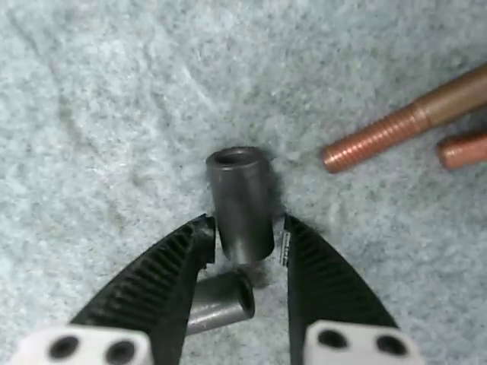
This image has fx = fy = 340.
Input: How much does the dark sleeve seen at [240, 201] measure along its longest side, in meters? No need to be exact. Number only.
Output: 0.04
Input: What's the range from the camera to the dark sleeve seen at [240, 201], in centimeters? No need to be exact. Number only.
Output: 11
